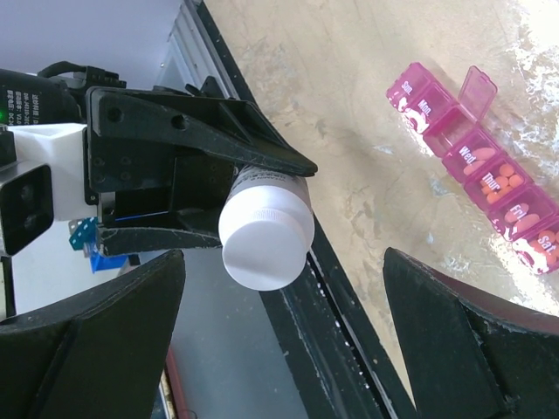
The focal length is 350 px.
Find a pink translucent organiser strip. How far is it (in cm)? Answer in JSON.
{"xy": [521, 211], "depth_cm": 24.8}
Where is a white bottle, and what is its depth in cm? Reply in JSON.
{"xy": [266, 220], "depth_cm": 15.3}
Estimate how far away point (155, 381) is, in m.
0.117
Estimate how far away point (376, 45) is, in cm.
35.4
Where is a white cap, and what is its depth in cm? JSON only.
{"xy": [265, 246], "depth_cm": 15.7}
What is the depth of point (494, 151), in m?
0.259
